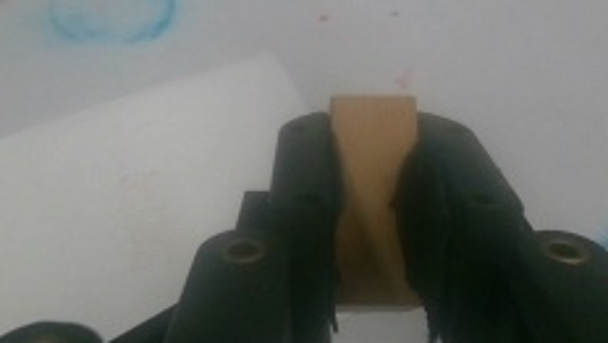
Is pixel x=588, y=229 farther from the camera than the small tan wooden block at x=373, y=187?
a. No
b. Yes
b

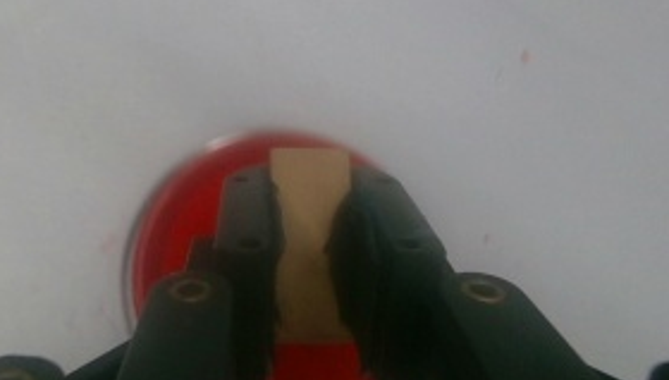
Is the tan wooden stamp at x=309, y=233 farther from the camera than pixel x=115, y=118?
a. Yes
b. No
b

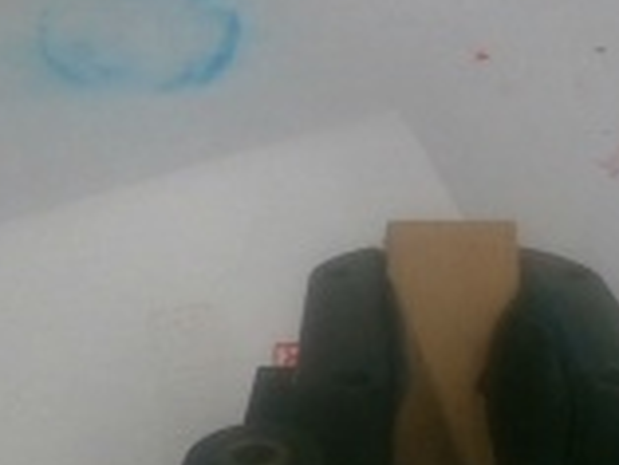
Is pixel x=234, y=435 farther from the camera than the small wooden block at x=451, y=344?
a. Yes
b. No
b

